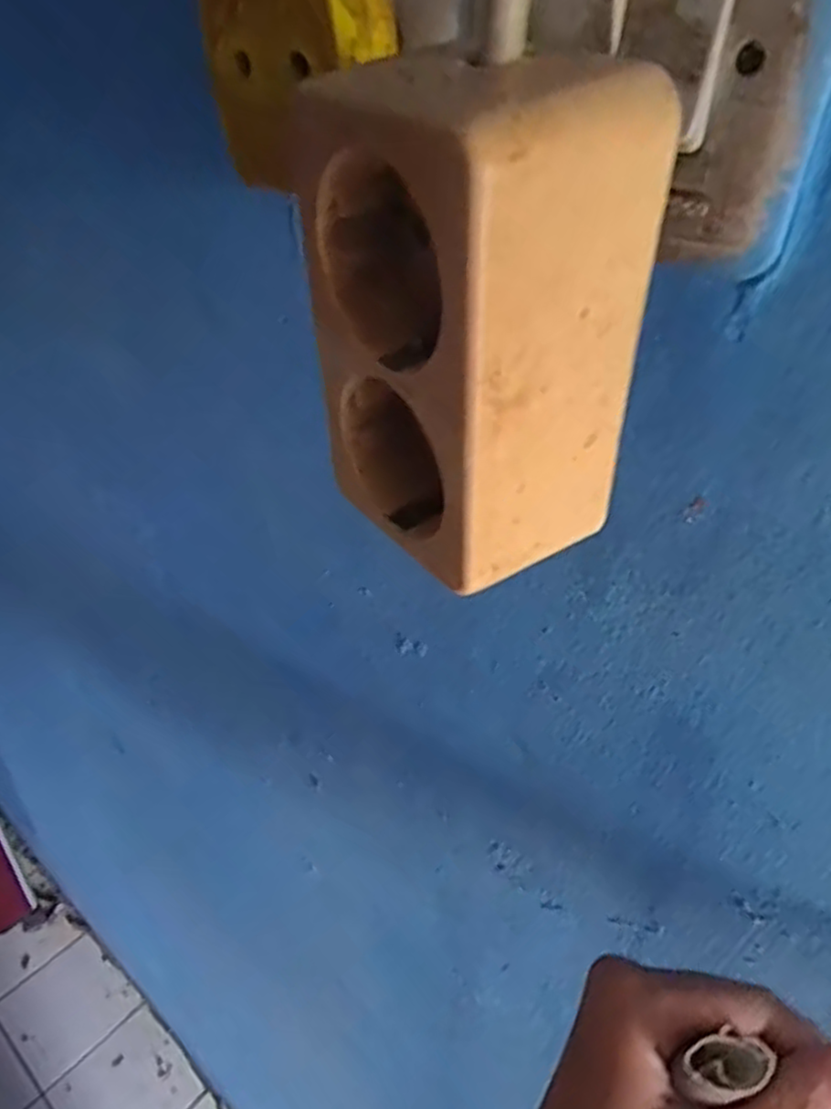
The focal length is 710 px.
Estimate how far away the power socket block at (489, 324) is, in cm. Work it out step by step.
Edge pixels: (472, 64), (472, 594)
Physical size ≈ 10.9 cm
Size in the image = 594 - 64 = 530 px
Depth = focal length × physical size / size in the image = 710 × 10.9 / 530 = 14.6 cm
